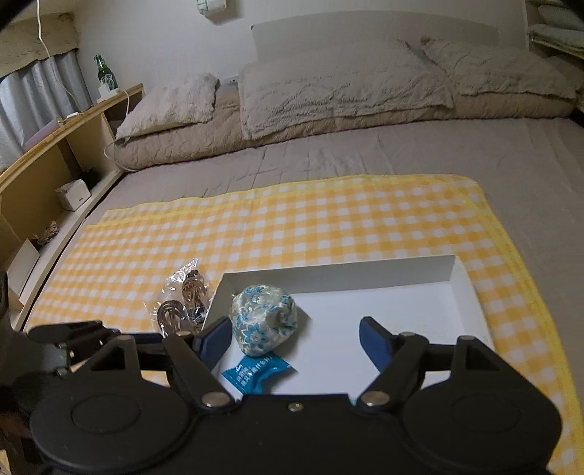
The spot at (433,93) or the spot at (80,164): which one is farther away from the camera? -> spot at (80,164)
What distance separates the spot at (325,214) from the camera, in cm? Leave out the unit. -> 49.3
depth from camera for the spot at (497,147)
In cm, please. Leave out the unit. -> 57.0
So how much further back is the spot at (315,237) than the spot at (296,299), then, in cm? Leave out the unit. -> 8.8
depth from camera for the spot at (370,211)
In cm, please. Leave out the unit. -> 47.8
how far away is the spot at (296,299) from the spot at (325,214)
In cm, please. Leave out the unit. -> 19.0
